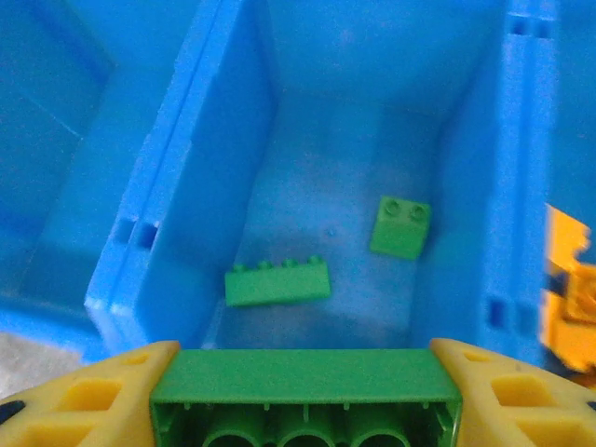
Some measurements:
Identify whichever of the orange bricks near column 568, row 279 and pixel column 570, row 392 lies farther from the camera. Use a full sentence.
Answer:
Of the orange bricks near column 568, row 279 and pixel column 570, row 392, the camera is farther from the orange bricks near column 568, row 279.
If you measured straight from the long brick near column 305, row 386 to the orange bricks near column 568, row 279 with a ruler, what would you get? Use a full sentence.
Answer:
The estimated distance from the orange bricks near column 568, row 279 to the long brick near column 305, row 386 is 0.213 m.
How far is the long brick near column 305, row 386 from where the picture was taken? Use a full sentence.
Answer:
From the viewpoint of this photo, the long brick near column 305, row 386 is 0.071 m away.
Is the separation between pixel column 438, row 344 and the camera under 0.15 m?
Answer:
yep
Pixel column 193, row 106 and pixel column 516, row 251: distance? Use a full sentence.
Answer:
Between pixel column 193, row 106 and pixel column 516, row 251, the distance is 0.153 m.
Of pixel column 193, row 106 and pixel column 555, row 250, which lies nearer to the camera? Use a full sentence.
Answer:
Comparing pixel column 193, row 106 and pixel column 555, row 250, the smaller distance from the camera belongs to pixel column 193, row 106.
Tell me the distance from the camera to pixel column 62, row 245. Use a full sentence.
Answer:
The camera is separated from pixel column 62, row 245 by 0.272 m.
Checking: how far is pixel column 358, row 405 from my camera right now? Use a full sentence.
Answer:
The image puts pixel column 358, row 405 at a depth of 0.076 m.
